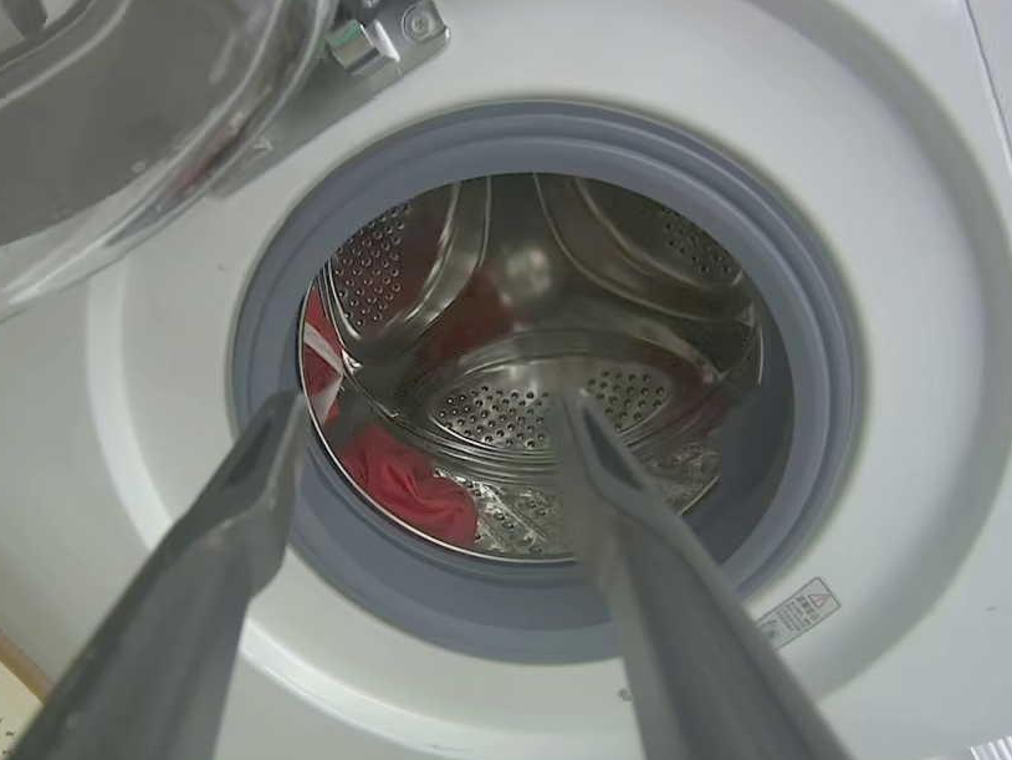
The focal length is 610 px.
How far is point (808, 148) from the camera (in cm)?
27.1
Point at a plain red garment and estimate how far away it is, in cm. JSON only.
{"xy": [419, 496], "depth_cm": 54.6}
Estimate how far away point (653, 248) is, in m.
0.659
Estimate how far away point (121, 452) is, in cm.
38.6
